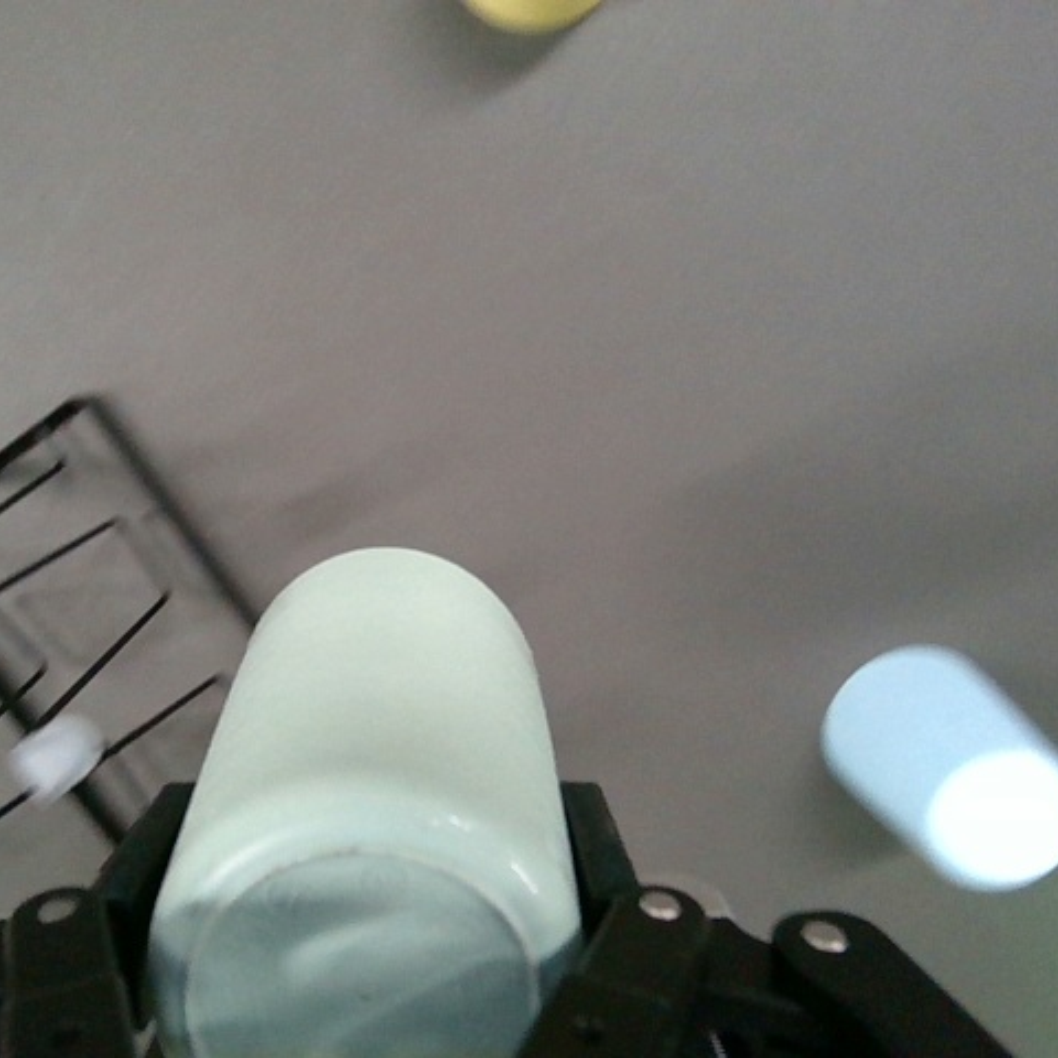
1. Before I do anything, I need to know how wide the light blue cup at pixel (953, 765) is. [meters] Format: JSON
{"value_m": 0.071}
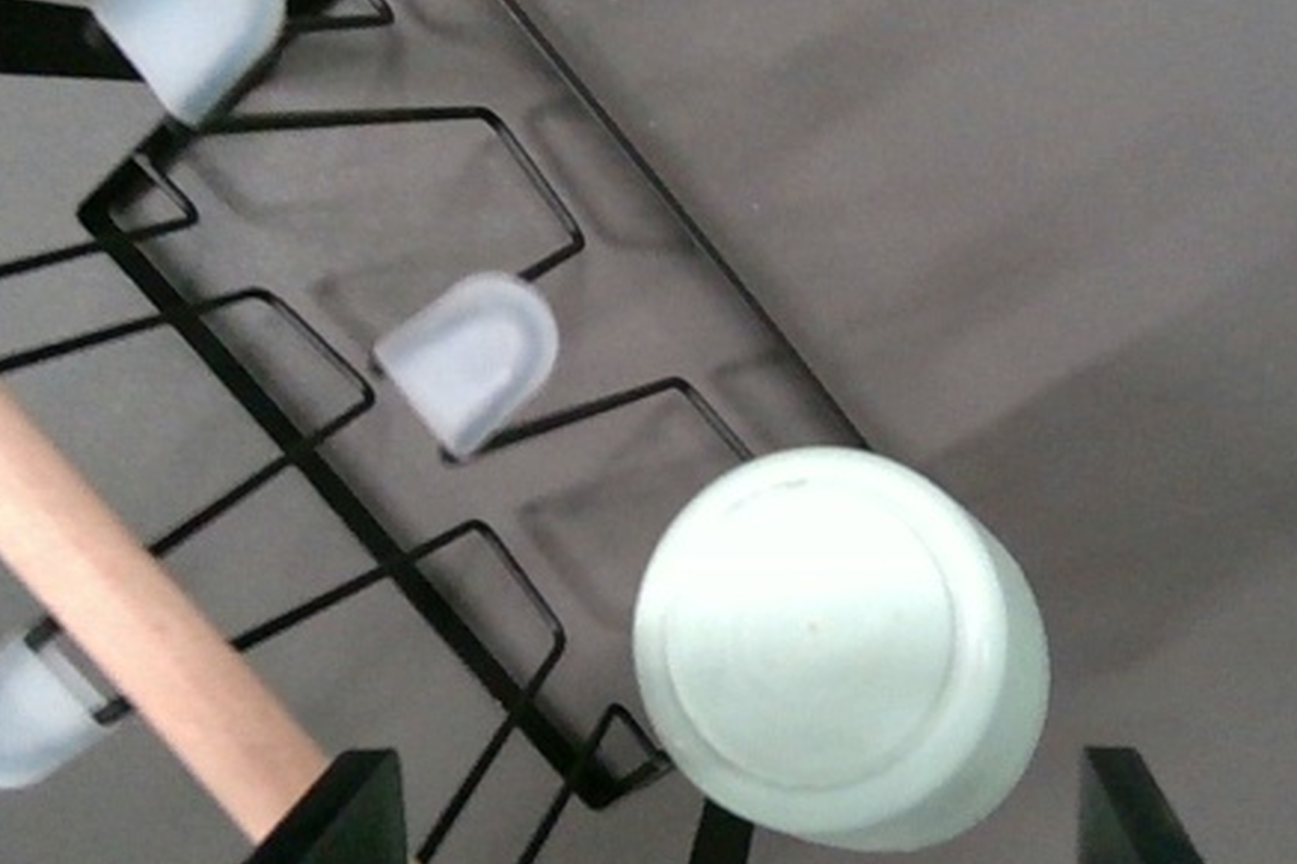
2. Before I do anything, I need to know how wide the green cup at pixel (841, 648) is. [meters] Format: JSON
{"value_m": 0.066}
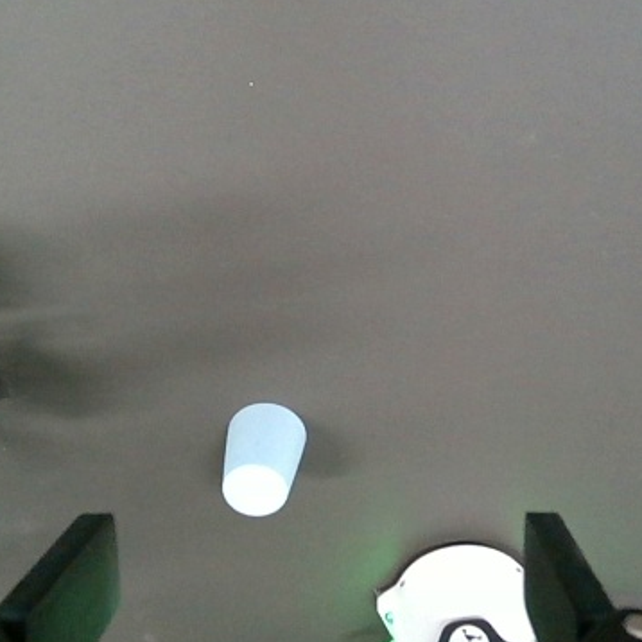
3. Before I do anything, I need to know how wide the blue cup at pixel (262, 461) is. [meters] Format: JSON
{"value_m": 0.066}
